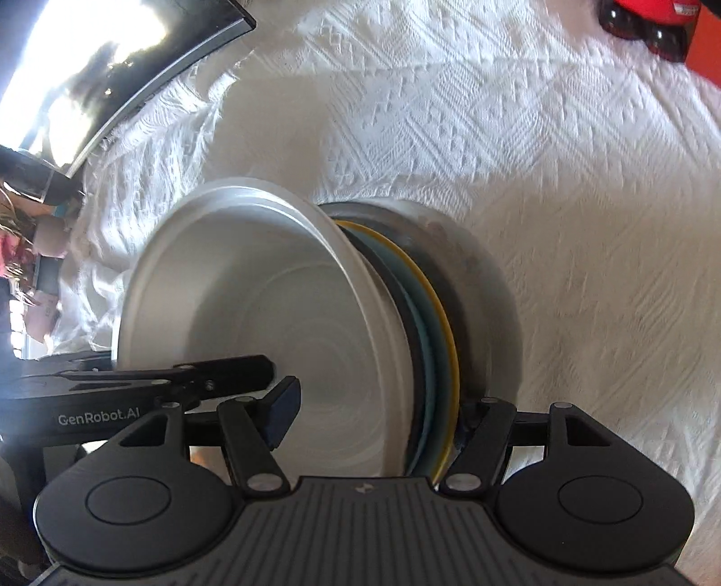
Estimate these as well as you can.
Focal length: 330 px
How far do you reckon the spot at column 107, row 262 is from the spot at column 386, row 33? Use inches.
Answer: 20.9 inches.
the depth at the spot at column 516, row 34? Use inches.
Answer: 7.2 inches.
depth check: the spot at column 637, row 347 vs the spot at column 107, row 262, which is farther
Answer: The spot at column 107, row 262.
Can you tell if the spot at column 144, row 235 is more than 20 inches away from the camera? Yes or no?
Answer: No.
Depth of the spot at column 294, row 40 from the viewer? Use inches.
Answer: 9.8 inches.
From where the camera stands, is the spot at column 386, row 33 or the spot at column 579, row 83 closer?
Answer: The spot at column 579, row 83.
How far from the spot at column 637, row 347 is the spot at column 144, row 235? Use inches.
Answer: 20.2 inches.
